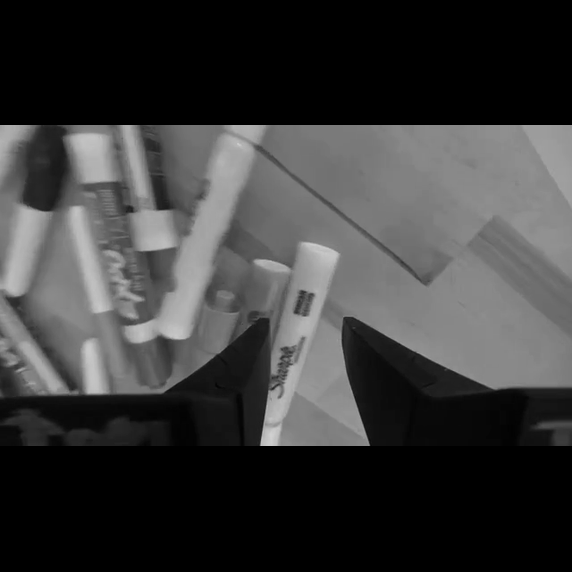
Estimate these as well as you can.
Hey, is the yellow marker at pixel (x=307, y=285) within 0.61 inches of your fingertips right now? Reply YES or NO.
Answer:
NO.
